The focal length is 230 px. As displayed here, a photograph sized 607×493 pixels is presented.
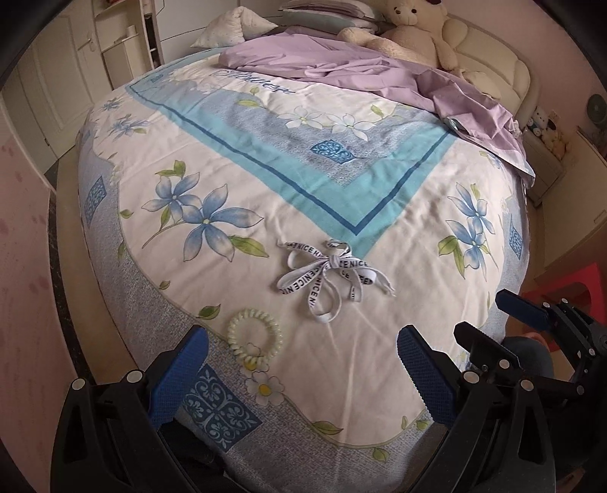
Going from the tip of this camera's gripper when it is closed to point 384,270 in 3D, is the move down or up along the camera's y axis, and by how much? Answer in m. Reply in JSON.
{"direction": "up", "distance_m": 0.023}

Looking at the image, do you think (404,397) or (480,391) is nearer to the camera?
(480,391)

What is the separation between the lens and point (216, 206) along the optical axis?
32.2 centimetres

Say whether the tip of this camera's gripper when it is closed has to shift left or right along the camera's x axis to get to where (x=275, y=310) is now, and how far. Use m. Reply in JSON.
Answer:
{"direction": "left", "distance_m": 0.031}

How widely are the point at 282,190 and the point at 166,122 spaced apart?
42.4cm

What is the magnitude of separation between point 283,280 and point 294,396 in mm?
135

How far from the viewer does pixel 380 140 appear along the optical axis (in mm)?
447

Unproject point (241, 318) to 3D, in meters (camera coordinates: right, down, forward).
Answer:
(-0.069, 0.065, 0.254)

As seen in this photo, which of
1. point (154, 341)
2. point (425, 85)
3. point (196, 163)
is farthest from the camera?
point (425, 85)

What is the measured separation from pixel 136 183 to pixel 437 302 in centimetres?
52.9

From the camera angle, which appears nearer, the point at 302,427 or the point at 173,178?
the point at 302,427

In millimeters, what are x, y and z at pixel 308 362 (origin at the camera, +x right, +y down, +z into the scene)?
(6, 109, 235)

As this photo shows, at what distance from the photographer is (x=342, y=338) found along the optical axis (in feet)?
0.801

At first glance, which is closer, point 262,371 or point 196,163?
point 262,371

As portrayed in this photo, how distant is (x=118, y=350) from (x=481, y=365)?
44.7cm

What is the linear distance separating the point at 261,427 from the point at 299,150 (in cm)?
43.5

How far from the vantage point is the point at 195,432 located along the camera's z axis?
226 millimetres

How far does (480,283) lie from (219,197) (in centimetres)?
42.7

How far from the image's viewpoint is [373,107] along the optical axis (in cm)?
52.1

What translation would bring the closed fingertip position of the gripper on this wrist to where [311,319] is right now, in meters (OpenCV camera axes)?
(0.009, 0.030, 0.125)

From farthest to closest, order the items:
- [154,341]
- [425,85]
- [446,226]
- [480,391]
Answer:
[425,85], [446,226], [154,341], [480,391]

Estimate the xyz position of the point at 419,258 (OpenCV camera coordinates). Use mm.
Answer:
(159, -4, 290)

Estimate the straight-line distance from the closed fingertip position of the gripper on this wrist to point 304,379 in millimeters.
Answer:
133

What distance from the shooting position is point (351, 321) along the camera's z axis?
253mm

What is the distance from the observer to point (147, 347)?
25.3cm

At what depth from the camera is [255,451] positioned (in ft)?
0.686

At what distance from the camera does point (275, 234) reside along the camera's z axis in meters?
0.308
